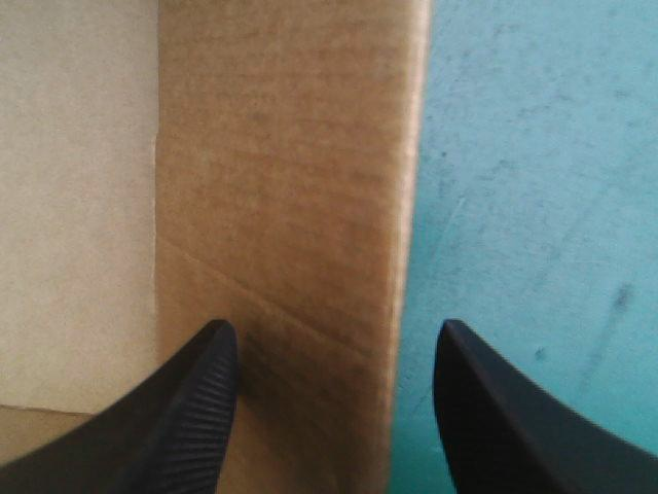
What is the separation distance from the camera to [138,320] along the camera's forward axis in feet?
0.66

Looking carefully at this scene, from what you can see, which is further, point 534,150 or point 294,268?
point 534,150

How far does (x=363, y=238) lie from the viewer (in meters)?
0.10

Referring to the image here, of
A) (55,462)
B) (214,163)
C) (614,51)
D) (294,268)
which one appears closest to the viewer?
(55,462)

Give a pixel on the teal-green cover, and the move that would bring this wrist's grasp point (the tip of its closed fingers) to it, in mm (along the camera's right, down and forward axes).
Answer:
(535, 154), offset (75, -57, 65)

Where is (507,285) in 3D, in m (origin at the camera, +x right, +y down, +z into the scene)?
(0.069, 0.024, 0.195)

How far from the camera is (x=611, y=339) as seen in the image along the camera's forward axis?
197 millimetres

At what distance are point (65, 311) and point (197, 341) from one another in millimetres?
124

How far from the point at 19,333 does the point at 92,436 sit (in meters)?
0.16

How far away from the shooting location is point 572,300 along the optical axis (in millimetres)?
195

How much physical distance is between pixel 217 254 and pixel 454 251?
9.3 cm

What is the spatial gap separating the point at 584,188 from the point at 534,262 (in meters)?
0.03

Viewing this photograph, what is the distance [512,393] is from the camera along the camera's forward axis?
8.6 cm

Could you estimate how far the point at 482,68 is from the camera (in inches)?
7.25

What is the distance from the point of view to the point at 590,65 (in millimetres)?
183

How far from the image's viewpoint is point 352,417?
0.334 ft

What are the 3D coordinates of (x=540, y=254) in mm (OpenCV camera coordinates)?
(80, 12, 193)

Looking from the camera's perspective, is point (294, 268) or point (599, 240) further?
point (599, 240)
